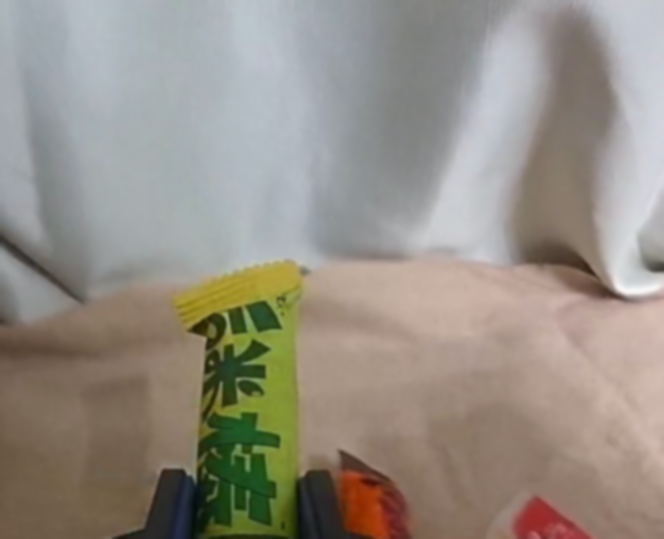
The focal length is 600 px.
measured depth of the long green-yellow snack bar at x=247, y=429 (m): 0.117
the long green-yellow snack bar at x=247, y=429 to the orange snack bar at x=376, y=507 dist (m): 0.115
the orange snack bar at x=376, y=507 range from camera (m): 0.211
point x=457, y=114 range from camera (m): 0.290
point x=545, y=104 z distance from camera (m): 0.280
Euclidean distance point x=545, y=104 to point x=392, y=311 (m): 0.140
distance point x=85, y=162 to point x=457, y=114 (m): 0.180
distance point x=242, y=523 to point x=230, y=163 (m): 0.213
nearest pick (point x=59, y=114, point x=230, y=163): point x=59, y=114
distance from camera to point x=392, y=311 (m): 0.329
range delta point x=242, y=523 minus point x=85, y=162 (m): -0.147
